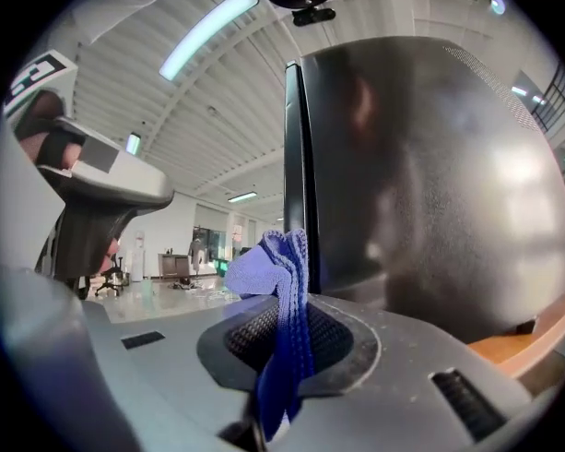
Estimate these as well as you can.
Prompt: Distance from camera: which is greater, the spot at pixel (206, 159) or the spot at pixel (276, 125)? Reply in plain English.
Response: Of the spot at pixel (206, 159) and the spot at pixel (276, 125), the one sitting further away is the spot at pixel (206, 159).

Prompt: Give me the direct distance from the spot at pixel (189, 233) to the cloth at (280, 283). Reply in plain English.
Response: Measured in 3D, the distance from the spot at pixel (189, 233) to the cloth at (280, 283) is 17.4 ft.

Prompt: How far away does the cloth at (280, 283) sit from the point where this was shot? Reply in plain English.
Response: From where the picture was taken, the cloth at (280, 283) is about 0.3 ft away.

Prompt: From the camera, how far is the spot at pixel (189, 233)? Reply in plain English.
Response: The camera is separated from the spot at pixel (189, 233) by 14.2 ft.

Prompt: Let me know the depth of the spot at pixel (184, 216). Reply in plain English.
Response: The camera is separated from the spot at pixel (184, 216) by 13.8 ft.

Prompt: Is the distance from the camera to the spot at pixel (278, 199) smaller than the distance from the camera to the spot at pixel (242, 124)?
Response: nope

